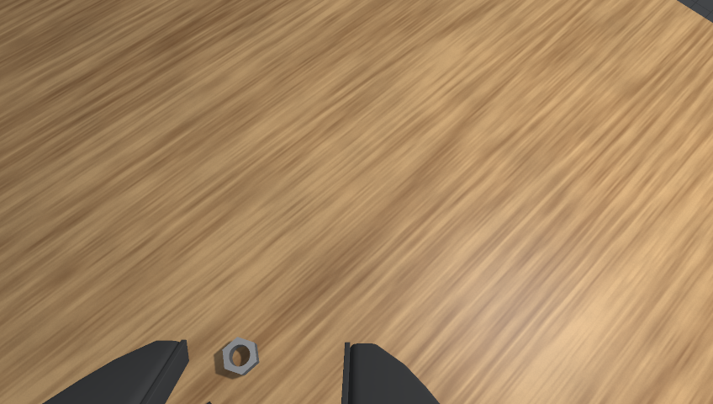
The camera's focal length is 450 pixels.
The axial distance from the jaws to the nut at (229, 353) is 13.8 centimetres.
To point right at the spot at pixel (502, 35), I need to shift 14.6 centimetres right and 8.3 centimetres up.
The lateral and vertical move bringing the gripper in line with the nut at (229, 353) is 5.7 centimetres left and 10.5 centimetres down.
Aiming the tool tip at the spot at pixel (468, 85) without moving forward requires 11.1 centimetres right and 4.3 centimetres up.
The gap between the jaw tips and the spot at pixel (540, 166) is about 29.3 centimetres.
Projected onto the approach axis, the distance from the fingertips to the spot at pixel (502, 35) comes to 33.2 centimetres.
